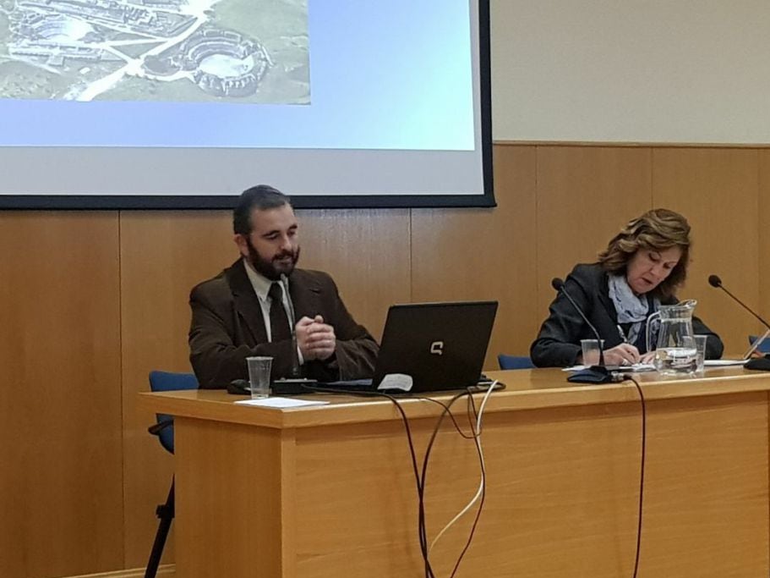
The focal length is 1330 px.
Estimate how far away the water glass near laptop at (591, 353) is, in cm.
391.4
